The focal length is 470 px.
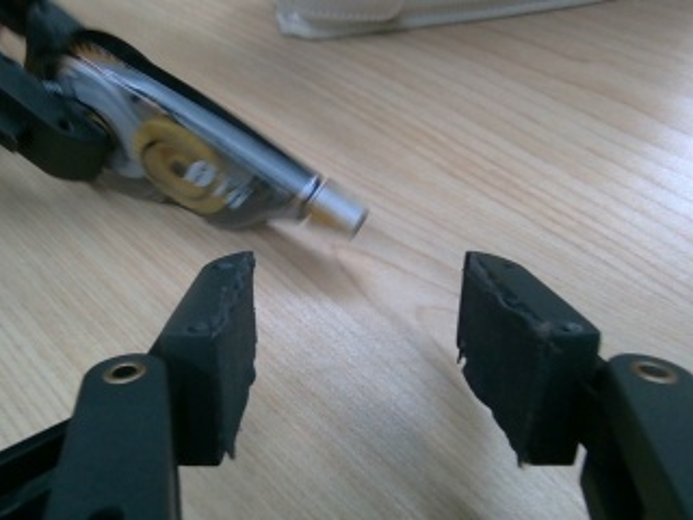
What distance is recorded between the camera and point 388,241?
14.0 cm

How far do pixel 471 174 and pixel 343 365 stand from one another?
0.076 metres

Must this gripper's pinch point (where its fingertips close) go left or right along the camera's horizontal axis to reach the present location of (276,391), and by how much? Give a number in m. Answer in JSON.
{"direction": "left", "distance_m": 0.020}

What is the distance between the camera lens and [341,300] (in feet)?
0.424

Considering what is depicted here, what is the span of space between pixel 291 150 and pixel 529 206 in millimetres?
79

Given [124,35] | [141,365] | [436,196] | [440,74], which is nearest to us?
[141,365]

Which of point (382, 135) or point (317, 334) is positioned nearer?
point (317, 334)

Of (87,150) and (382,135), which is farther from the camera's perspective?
(382,135)

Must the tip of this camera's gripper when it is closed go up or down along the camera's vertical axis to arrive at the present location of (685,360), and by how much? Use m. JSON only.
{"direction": "down", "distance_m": 0.018}

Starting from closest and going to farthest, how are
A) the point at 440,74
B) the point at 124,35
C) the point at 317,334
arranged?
1. the point at 317,334
2. the point at 440,74
3. the point at 124,35

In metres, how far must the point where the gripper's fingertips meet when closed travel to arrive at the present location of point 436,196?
0.052

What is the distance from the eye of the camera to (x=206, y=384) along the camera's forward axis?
64 millimetres

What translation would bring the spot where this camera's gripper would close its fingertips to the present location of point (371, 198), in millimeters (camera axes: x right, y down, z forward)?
(5, -26, 37)

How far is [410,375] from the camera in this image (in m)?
0.117

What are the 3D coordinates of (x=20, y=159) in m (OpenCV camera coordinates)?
(-0.118, -0.036, 0.162)

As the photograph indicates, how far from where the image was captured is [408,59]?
0.189m

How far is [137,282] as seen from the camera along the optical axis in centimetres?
13.3

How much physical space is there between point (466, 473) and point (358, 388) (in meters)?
0.030

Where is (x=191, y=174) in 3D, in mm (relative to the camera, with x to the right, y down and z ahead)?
(-43, -23, 127)

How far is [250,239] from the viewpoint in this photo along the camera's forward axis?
0.141 meters

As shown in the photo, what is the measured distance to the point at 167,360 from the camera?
0.207ft

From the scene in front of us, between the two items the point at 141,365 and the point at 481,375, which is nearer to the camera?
the point at 141,365

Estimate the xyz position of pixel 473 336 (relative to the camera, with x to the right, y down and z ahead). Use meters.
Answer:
(0.023, 0.014, 0.088)

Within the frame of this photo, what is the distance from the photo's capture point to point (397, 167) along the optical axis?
0.156 metres

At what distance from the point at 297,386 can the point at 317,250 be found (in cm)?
4.1

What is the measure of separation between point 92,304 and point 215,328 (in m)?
0.085

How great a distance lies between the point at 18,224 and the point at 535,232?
162mm
